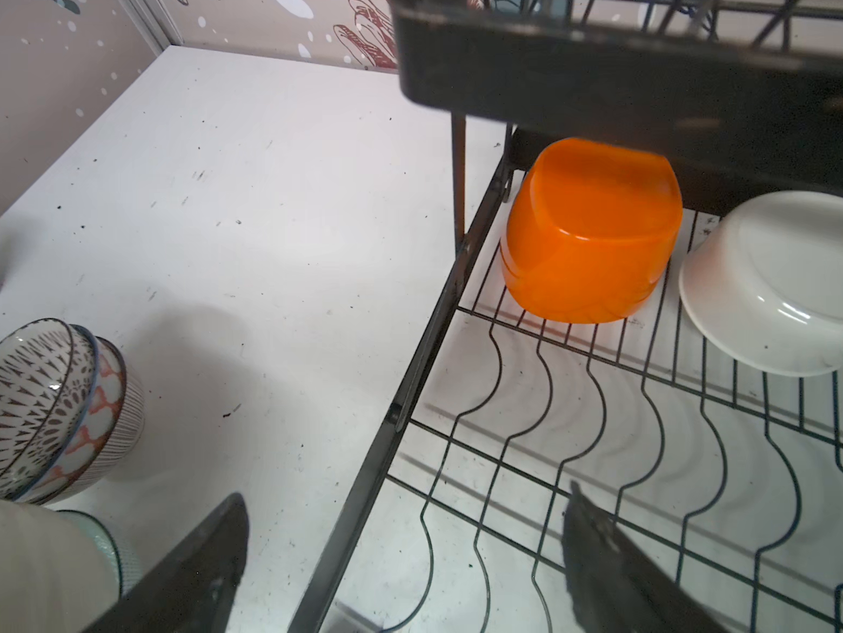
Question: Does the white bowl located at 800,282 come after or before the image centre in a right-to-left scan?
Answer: before

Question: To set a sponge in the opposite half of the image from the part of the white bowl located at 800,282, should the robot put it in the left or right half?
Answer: left

